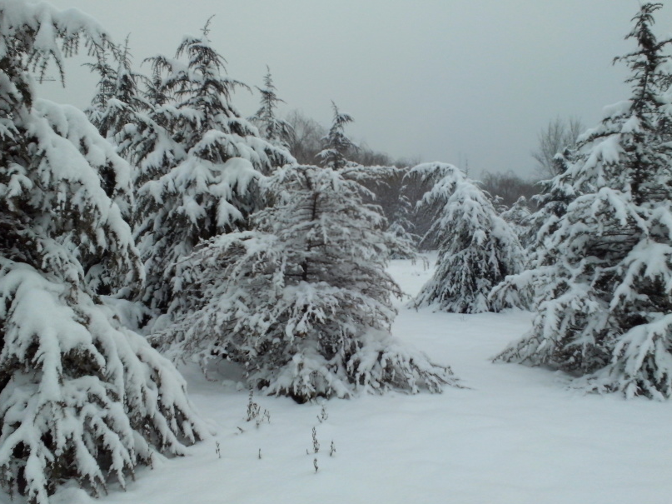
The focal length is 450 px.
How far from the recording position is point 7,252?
11.7 ft

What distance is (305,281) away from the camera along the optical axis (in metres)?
5.64

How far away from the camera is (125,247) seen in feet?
12.2

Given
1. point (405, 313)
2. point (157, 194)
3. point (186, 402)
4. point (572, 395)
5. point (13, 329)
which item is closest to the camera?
point (13, 329)

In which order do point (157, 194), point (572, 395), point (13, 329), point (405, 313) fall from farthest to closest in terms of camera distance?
point (405, 313) → point (157, 194) → point (572, 395) → point (13, 329)

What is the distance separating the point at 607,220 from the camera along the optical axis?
5907 millimetres

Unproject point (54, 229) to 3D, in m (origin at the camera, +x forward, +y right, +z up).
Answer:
(3.71, -2.27, 0.19)

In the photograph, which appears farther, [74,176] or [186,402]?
[186,402]

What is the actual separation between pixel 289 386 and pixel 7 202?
3375mm

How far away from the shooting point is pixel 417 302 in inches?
525

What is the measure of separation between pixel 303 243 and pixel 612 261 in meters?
4.18

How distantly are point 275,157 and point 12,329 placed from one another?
5648 millimetres

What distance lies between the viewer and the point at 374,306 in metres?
5.53

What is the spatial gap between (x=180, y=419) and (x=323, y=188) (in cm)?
289

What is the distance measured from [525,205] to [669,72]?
18.1 metres

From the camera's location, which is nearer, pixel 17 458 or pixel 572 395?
pixel 17 458

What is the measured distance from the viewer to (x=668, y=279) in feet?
17.2

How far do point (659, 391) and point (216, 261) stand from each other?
18.4ft

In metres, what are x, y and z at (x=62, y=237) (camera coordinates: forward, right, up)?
(3.87, -2.30, 0.13)

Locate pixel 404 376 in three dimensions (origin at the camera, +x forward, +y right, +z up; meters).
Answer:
(5.62, 0.84, -1.52)

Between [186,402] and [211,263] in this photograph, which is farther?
[211,263]

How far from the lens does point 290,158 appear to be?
8286 mm

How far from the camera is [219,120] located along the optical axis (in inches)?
304
